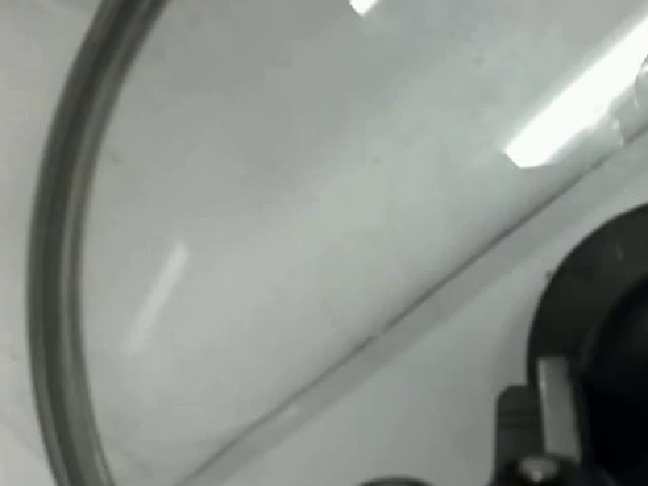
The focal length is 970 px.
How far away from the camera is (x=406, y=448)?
210 millimetres

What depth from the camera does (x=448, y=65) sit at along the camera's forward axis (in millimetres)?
200

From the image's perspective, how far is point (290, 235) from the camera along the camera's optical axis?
0.205 meters

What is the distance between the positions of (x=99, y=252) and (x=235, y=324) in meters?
0.030

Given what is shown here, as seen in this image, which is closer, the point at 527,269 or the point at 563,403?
the point at 563,403

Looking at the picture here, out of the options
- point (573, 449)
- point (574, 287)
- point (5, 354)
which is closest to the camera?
point (573, 449)

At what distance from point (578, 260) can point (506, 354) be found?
0.039 metres

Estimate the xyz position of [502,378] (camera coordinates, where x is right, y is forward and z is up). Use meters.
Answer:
(0.038, 0.206, -0.029)

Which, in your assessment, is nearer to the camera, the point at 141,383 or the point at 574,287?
the point at 574,287

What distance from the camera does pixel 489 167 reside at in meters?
0.200

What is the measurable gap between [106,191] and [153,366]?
37mm

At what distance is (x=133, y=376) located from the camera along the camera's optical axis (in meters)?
0.212

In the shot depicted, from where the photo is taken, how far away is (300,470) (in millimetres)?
212

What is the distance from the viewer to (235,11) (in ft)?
0.666

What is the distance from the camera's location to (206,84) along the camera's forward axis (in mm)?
205

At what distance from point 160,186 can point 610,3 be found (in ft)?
0.325

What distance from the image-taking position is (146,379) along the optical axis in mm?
212

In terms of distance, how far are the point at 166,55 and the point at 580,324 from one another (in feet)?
0.323

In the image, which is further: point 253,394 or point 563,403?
point 253,394

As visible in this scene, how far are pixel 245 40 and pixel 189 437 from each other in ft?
0.272

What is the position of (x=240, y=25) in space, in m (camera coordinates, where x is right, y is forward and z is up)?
(-0.015, 0.203, 0.043)

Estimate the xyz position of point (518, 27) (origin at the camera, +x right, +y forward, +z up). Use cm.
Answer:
(4.0, 19.8, 4.5)

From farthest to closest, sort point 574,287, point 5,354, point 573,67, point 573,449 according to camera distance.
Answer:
1. point 5,354
2. point 573,67
3. point 574,287
4. point 573,449
